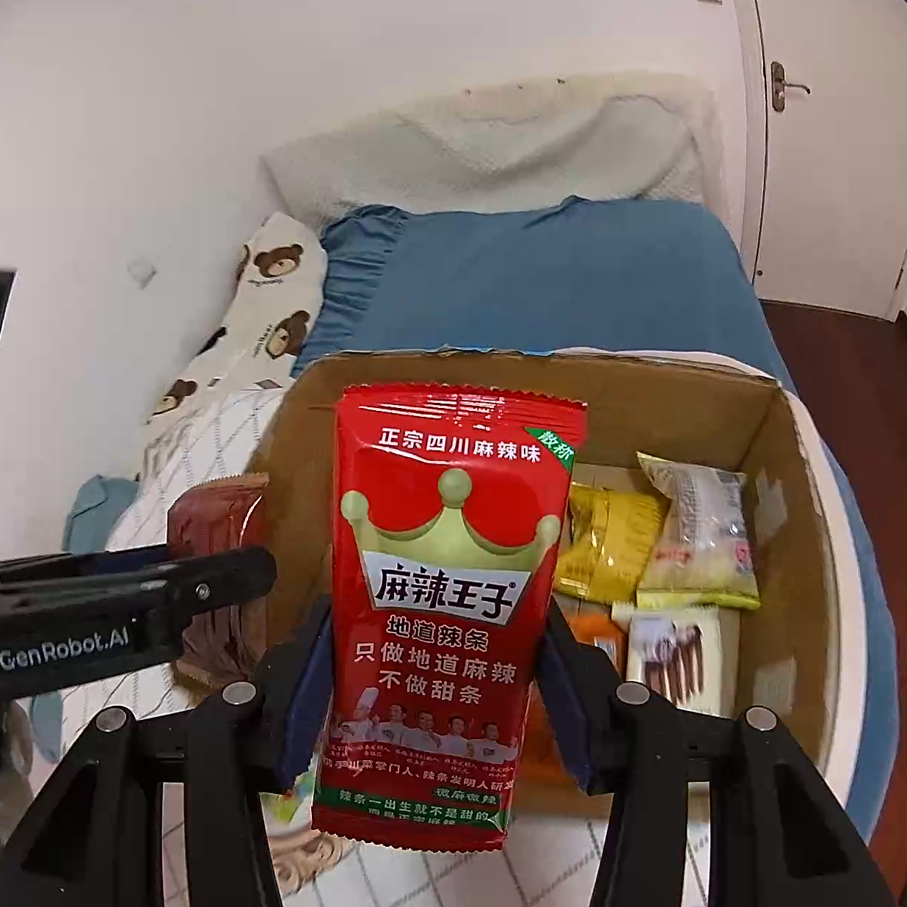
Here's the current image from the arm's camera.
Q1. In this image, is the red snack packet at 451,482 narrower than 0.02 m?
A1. No.

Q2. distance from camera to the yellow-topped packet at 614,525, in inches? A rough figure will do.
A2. About 11 in.

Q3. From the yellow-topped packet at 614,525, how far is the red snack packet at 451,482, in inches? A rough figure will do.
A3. About 8 in.

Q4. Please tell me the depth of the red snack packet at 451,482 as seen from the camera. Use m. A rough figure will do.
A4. About 0.09 m.

